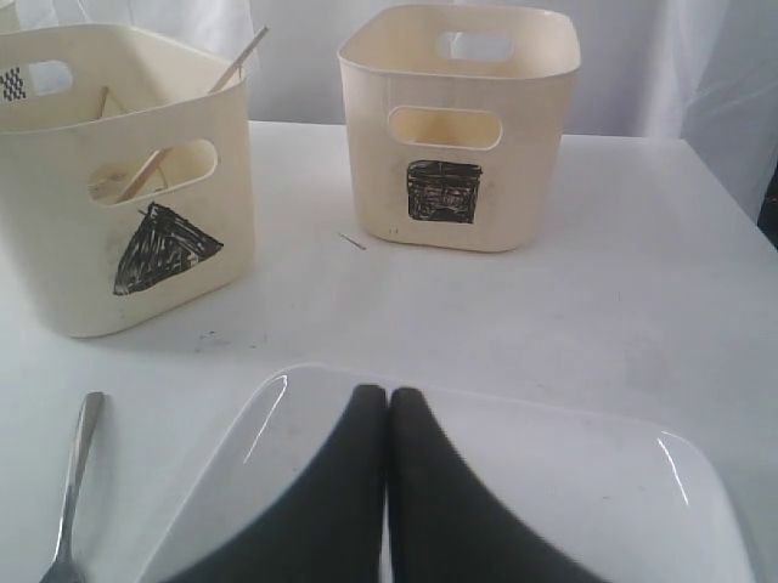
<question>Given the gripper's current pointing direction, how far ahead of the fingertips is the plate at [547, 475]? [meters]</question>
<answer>0.157 m</answer>
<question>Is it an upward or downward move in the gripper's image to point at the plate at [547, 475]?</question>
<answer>down</answer>
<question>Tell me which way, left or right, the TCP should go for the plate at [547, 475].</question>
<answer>right</answer>
